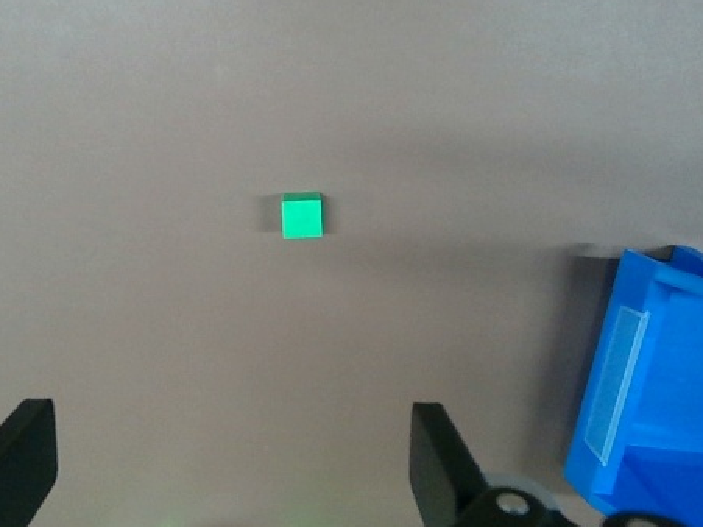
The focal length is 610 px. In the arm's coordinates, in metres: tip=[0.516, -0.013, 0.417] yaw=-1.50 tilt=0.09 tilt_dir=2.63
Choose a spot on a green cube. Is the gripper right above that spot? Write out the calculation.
Green cube: pixel (301, 215)
Where the gripper would land: (282, 215)
Error right in the image ~ 0.017 m
Error up in the image ~ -0.001 m
Image right, in the arm's axes = (cos(yaw), sin(yaw)) = (cos(-1.50), sin(-1.50)) = (0.071, -0.997)
Image up, in the arm's axes = (-sin(yaw), cos(yaw)) = (0.997, 0.071)
Move = error right * image right + error up * image up = 0.017 * (0.071, -0.997) + (-0.001) * (0.997, 0.071) = (0.000, -0.017) m
New position = tip + move = (0.516, -0.013) + (0.000, -0.017) = (0.516, -0.030) m
Length of the move = sqrt(0.000**2 + (-0.017)**2) = 0.017 m
Lined up (within 0.02 m)? 0.017 < 0.02, so yes
